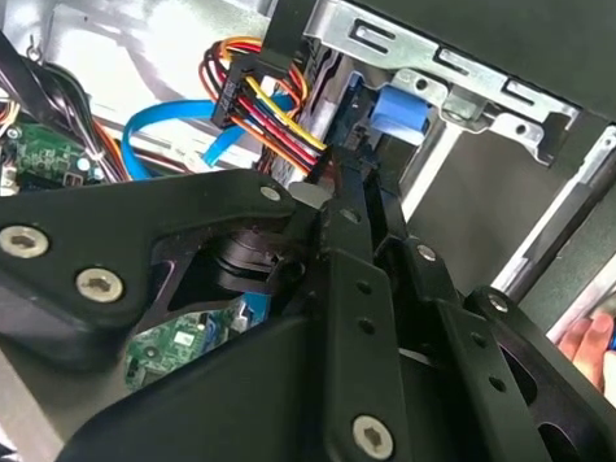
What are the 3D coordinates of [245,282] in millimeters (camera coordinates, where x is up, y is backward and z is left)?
(-11, -114, 14)

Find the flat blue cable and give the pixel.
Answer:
(156, 113)

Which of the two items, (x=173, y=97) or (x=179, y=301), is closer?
(x=179, y=301)

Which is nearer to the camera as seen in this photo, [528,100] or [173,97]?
[528,100]

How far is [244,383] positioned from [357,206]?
0.063 metres

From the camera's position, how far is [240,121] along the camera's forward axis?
0.164 metres

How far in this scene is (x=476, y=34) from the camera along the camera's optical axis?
130mm

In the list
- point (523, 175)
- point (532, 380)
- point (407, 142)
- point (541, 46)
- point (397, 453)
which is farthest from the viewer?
point (523, 175)

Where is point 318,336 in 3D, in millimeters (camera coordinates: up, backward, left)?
(-16, -80, -2)

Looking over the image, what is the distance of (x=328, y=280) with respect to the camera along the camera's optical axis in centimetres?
9.0

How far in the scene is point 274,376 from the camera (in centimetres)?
7.5

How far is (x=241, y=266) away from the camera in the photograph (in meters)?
0.113

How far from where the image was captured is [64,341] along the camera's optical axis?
0.218 feet

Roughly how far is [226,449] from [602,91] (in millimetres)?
134

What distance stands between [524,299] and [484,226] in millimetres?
60

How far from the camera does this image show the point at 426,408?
0.083m

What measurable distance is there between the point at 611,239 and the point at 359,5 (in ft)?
0.356

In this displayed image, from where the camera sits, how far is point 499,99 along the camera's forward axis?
0.143 m
